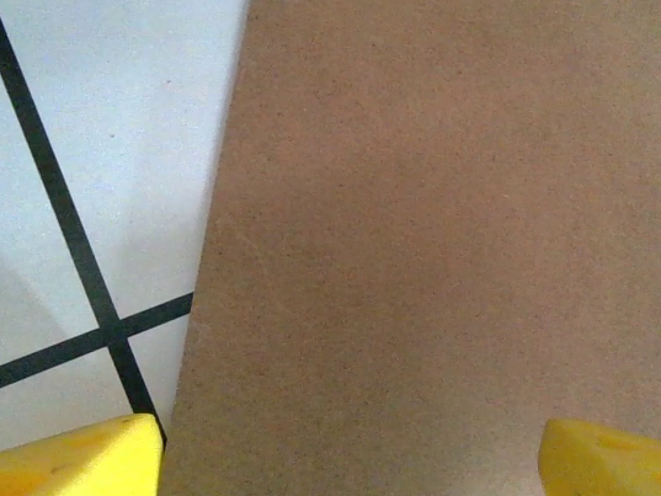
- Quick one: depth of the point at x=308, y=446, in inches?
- The camera is 4.0 in from the point at x=308, y=446.
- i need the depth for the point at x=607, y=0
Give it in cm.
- The camera is 15.9 cm from the point at x=607, y=0.
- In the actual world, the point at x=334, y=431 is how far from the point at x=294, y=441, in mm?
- It's about 9 mm.
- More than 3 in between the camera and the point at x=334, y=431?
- yes
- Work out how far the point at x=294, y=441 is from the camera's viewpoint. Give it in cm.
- The depth is 10.1 cm.
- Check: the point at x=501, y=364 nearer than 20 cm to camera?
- yes
